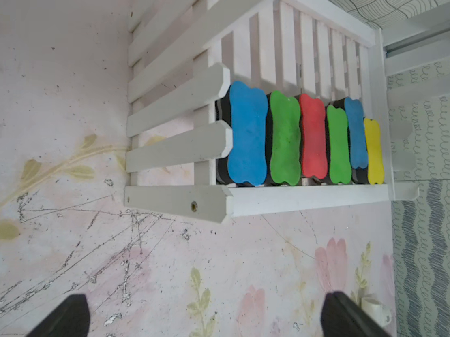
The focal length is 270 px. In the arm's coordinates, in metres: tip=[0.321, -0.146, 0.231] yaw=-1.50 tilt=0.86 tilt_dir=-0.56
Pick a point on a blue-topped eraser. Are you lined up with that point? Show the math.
Blue-topped eraser: pixel (352, 105)
Spot straight below the gripper: (82, 245)
Gap right in the image ~ 0.225 m
Gap up in the image ~ 0.134 m
Image right, in the arm's axes = (cos(yaw), sin(yaw)) = (cos(-1.50), sin(-1.50)) = (0.071, -0.997)
Image up, in the arm's axes = (-sin(yaw), cos(yaw)) = (0.997, 0.071)
Move = gap right * image right + gap up * image up = 0.225 * (0.071, -0.997) + 0.134 * (0.997, 0.071) = (0.150, -0.215) m
Goal = tip + move = (0.321, -0.146) + (0.150, -0.215) = (0.471, -0.361) m
Distance to move = sqrt(0.150**2 + (-0.215)**2) = 0.262 m
Lined up (within 0.02 m)? 0.262 >= 0.02, so no
